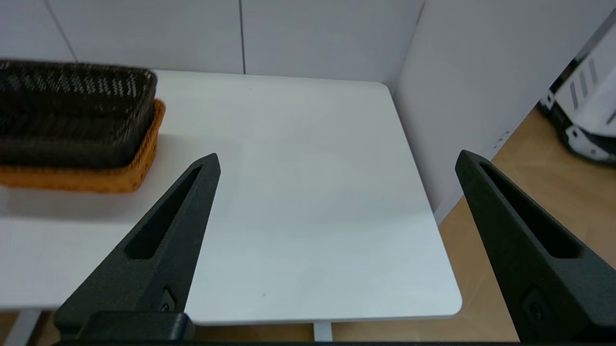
Between pixel (571, 30) and pixel (189, 152), the greater distance from the camera belongs to pixel (189, 152).
Pixel (531, 78) is at a depth of 38.0 centimeters.
In this photo, of pixel (404, 111) and pixel (76, 112), the one closer to the camera is pixel (76, 112).
Of pixel (432, 272) and pixel (188, 78), nearest the camera position is pixel (432, 272).
The distance separating pixel (189, 152) and pixel (76, 112) is roughly 24.5 centimeters.
The distance separating pixel (404, 111) and pixel (531, 78) is roughly 39.3 centimeters.
